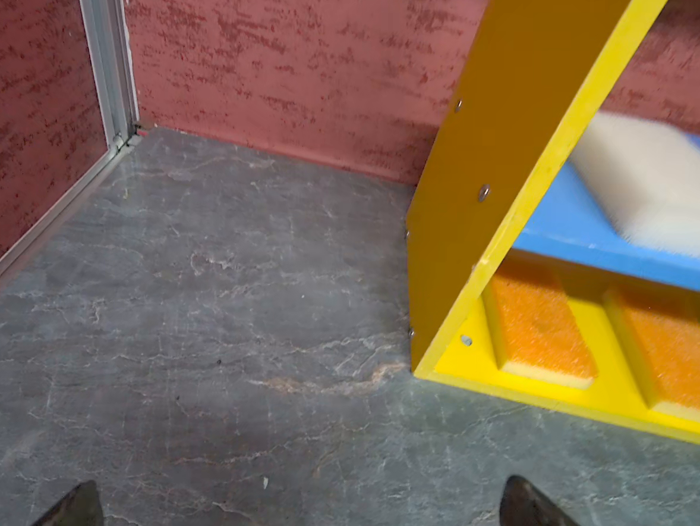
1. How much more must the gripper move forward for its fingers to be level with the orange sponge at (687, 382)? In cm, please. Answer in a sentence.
Along where the gripper points, the separation between its tips and the orange sponge at (687, 382) is 17.7 cm.
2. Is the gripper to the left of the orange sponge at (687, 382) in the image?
yes
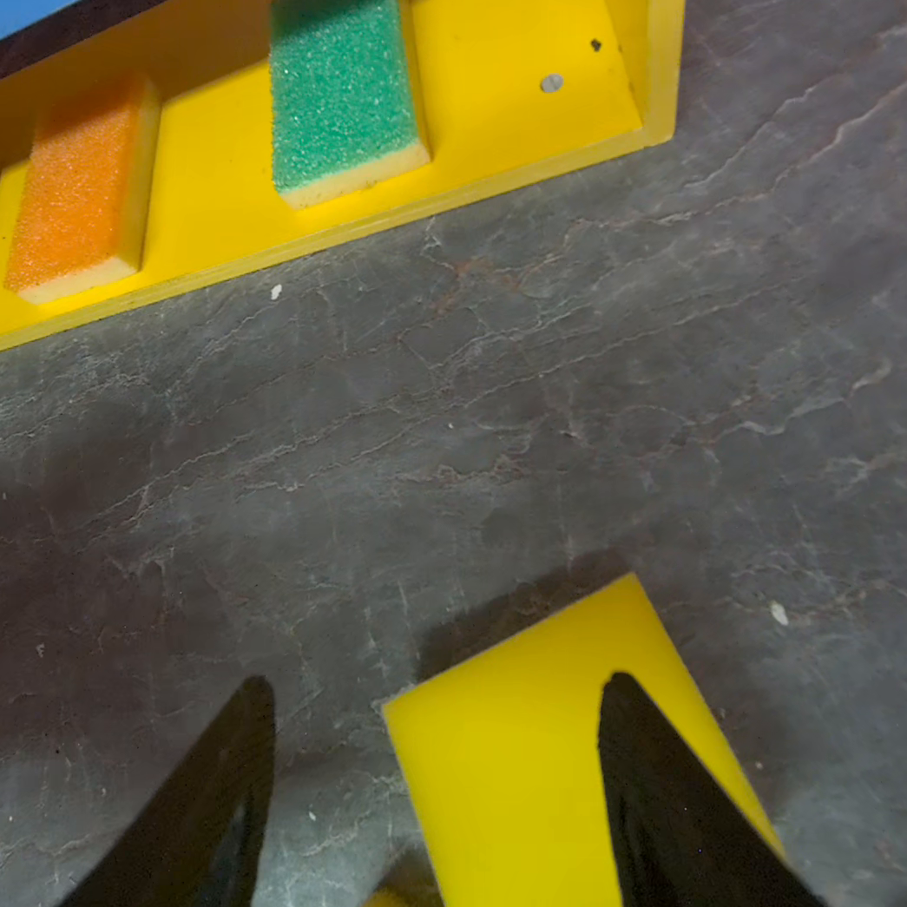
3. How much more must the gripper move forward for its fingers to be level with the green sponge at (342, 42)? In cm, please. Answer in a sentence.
Along where the gripper points, the separation between its tips and the green sponge at (342, 42) is 24.8 cm.
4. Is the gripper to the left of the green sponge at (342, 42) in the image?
no
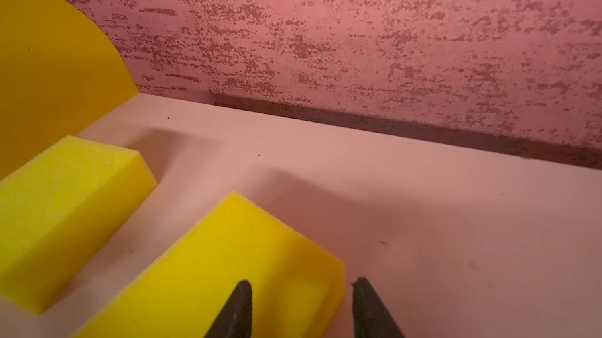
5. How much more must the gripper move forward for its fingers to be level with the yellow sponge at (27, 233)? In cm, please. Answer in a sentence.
Along where the gripper points, the separation between its tips and the yellow sponge at (27, 233) is 3.9 cm.
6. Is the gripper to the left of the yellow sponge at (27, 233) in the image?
no
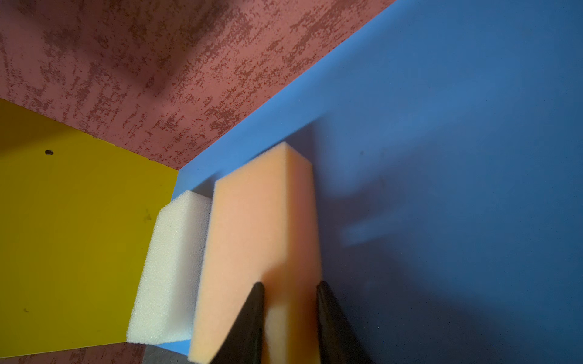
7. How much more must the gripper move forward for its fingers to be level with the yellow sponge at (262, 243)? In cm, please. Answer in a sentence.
Along where the gripper points, the separation between its tips and the yellow sponge at (262, 243) is 1.5 cm.
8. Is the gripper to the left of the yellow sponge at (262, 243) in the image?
no
